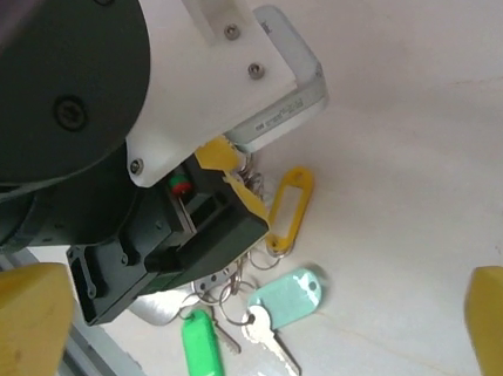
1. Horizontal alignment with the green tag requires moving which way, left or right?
Left.
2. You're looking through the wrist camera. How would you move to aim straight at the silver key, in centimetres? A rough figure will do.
0 centimetres to the right and 13 centimetres down.
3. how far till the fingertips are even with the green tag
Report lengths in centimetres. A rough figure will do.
~10 centimetres.
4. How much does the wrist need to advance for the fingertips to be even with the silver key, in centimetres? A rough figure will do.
~9 centimetres.
